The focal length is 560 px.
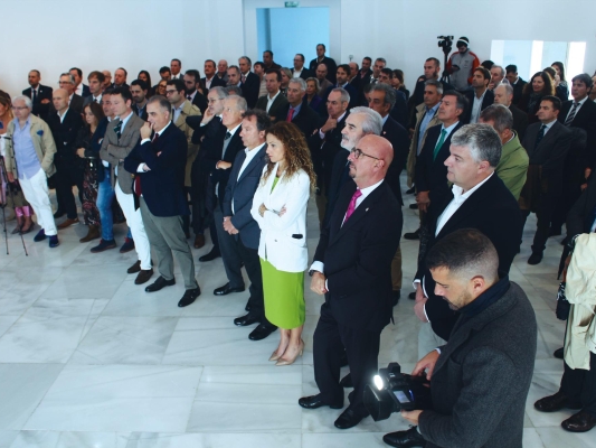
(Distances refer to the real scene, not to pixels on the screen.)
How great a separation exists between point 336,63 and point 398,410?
9920 mm

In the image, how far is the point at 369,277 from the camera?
2.78 m

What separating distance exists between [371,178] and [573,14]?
932 centimetres

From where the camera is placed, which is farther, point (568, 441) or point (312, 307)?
point (312, 307)

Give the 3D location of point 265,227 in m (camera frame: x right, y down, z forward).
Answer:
(-0.20, 0.02, 3.45)

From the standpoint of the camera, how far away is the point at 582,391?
10.2 feet

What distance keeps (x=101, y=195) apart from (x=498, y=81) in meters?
5.44

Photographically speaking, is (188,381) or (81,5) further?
(81,5)

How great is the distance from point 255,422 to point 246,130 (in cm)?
192

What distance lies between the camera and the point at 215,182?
458 cm

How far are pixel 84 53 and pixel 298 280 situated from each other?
8797 mm

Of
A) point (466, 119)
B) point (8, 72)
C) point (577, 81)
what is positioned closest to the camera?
point (577, 81)

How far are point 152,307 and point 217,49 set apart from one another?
7637mm

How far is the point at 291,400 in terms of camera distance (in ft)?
11.1

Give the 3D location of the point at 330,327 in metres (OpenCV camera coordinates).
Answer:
(0.18, 0.57, 3.06)

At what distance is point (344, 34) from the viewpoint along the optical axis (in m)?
11.1

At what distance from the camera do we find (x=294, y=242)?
3.39 m

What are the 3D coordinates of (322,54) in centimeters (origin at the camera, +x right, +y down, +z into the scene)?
(47, -321, 1055)

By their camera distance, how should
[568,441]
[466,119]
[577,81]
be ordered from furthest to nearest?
[466,119] > [577,81] > [568,441]

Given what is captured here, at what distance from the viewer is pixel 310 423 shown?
3.17 meters

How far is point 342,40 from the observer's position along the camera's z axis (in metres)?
11.1

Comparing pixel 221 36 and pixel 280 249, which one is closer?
pixel 280 249

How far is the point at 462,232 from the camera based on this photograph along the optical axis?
1.88 meters
